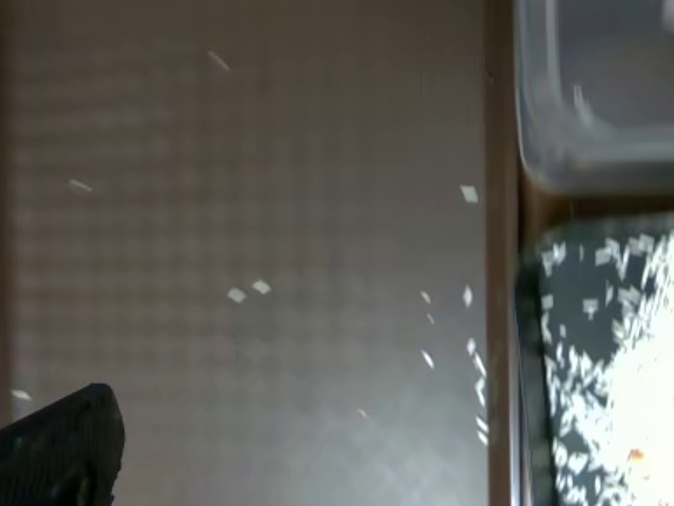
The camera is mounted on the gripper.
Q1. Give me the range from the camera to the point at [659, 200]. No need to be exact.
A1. 23 centimeters

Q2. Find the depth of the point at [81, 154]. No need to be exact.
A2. 33 centimeters

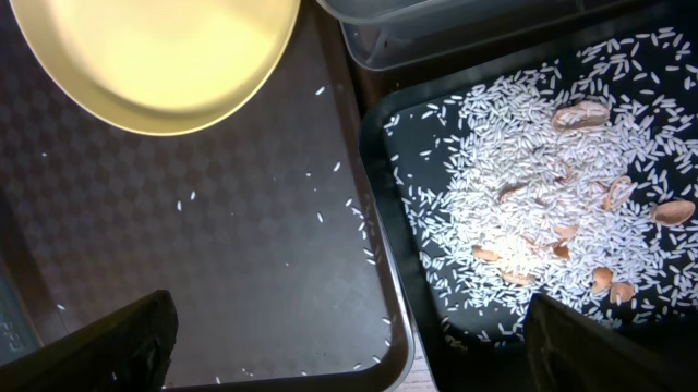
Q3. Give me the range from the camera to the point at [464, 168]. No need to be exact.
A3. 21 centimeters

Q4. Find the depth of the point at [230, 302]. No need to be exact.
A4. 26 centimeters

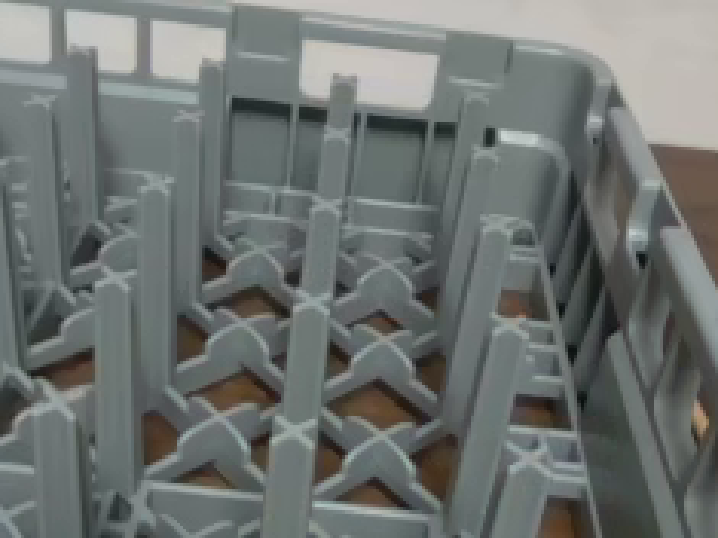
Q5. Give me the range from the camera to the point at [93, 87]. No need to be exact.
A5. 41 centimeters

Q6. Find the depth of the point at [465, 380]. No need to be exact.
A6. 34 centimeters

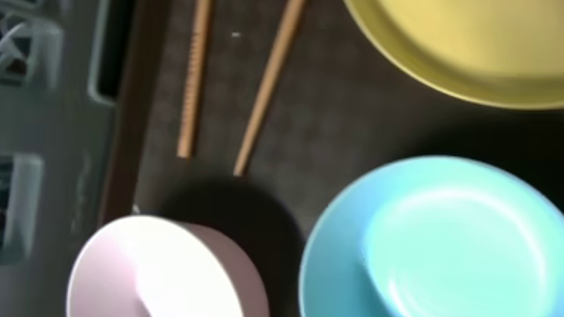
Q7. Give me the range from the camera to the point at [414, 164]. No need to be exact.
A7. 19 centimeters

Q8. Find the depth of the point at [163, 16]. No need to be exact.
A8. 30 centimeters

